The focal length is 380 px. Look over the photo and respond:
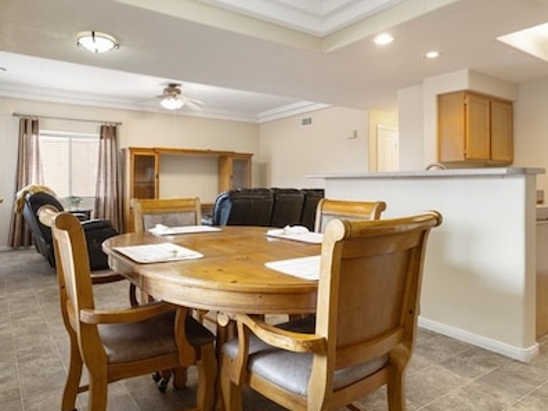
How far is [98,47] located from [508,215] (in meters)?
3.25

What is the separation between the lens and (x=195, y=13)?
2.78 m

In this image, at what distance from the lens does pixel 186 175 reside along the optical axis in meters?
7.28

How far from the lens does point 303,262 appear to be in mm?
1394

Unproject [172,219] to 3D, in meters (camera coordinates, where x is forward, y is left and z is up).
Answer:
(2.47, 0.68, -0.09)

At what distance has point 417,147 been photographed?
4734 millimetres

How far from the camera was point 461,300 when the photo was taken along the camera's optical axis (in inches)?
100

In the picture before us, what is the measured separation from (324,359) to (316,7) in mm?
3115

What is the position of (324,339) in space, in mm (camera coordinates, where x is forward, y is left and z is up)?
(984, -126, -345)

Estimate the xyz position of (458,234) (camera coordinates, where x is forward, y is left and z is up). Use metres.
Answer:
(2.54, -1.19, -0.19)

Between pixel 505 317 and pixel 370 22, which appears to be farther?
pixel 370 22

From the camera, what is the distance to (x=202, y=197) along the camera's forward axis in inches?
296

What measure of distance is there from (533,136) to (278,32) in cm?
340

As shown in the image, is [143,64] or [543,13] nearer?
[543,13]

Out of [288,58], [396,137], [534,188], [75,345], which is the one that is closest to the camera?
[75,345]

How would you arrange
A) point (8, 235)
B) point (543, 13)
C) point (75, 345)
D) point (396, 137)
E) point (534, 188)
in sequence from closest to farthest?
1. point (75, 345)
2. point (534, 188)
3. point (543, 13)
4. point (8, 235)
5. point (396, 137)

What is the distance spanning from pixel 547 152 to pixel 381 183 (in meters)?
2.84

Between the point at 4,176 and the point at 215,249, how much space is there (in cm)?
549

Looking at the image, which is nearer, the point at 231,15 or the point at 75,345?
the point at 75,345

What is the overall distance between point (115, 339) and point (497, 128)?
4698 millimetres

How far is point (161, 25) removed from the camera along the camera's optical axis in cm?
283

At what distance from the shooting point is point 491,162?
4.59 metres

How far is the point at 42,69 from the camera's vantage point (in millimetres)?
4801
